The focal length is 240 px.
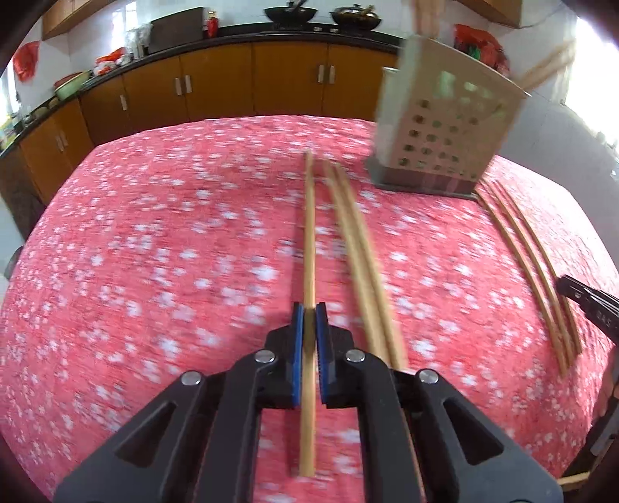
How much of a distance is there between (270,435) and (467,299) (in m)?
0.153

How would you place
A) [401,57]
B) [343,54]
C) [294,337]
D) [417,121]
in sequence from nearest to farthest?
1. [294,337]
2. [401,57]
3. [417,121]
4. [343,54]

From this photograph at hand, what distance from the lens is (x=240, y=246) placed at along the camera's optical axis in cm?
15.7

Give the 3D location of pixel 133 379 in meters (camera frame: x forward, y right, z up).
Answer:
(0.093, -0.100, -0.072)

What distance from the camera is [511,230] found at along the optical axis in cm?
19.8

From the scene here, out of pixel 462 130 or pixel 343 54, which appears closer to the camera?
pixel 462 130

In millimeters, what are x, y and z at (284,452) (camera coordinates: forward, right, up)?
(83, -12, -95)

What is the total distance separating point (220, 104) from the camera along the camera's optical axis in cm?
105.1

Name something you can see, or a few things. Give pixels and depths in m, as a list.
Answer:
- perforated beige utensil holder [441,127]: 0.156 m
- wooden chopstick [308,240]: 0.160 m

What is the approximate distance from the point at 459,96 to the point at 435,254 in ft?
0.429

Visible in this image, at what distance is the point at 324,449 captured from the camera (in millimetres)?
86

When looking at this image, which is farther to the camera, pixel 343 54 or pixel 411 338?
pixel 343 54

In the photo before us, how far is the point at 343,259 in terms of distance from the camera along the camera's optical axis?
0.156m

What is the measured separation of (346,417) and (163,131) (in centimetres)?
39.2

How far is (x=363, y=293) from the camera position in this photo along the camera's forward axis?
5.41 inches

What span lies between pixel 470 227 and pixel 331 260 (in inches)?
5.83

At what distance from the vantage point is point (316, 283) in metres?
0.144

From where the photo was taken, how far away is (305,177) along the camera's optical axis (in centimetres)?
20.8
